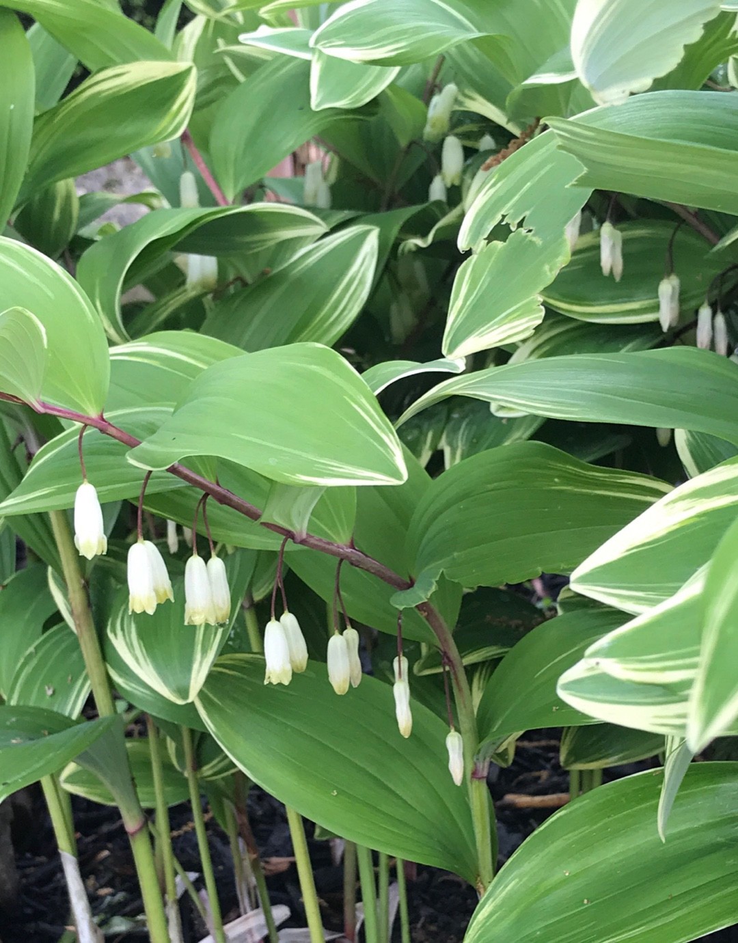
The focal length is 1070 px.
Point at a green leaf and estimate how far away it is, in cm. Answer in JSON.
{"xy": [335, 763], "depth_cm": 30.2}
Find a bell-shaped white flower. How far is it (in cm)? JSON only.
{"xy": [402, 697], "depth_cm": 28.4}
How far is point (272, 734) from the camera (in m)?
0.302
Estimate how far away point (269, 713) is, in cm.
30.6
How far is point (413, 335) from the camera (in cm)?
43.7
